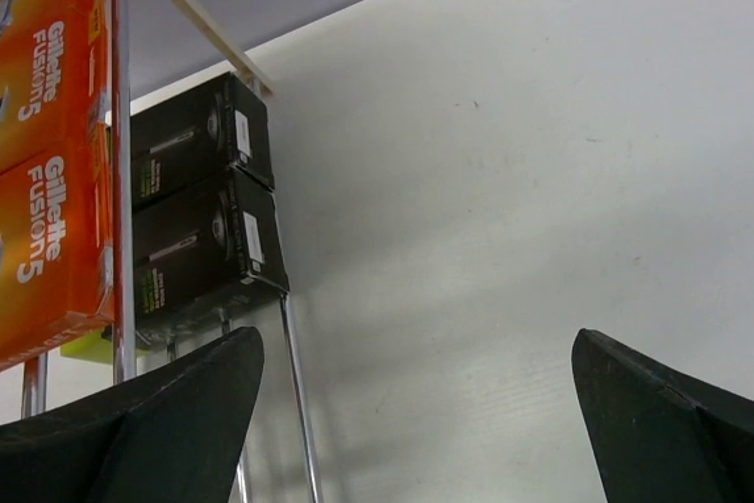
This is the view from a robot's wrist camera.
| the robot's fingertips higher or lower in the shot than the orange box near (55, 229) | Lower. |
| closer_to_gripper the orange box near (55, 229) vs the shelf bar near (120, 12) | The orange box. |
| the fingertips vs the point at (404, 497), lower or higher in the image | Higher. |
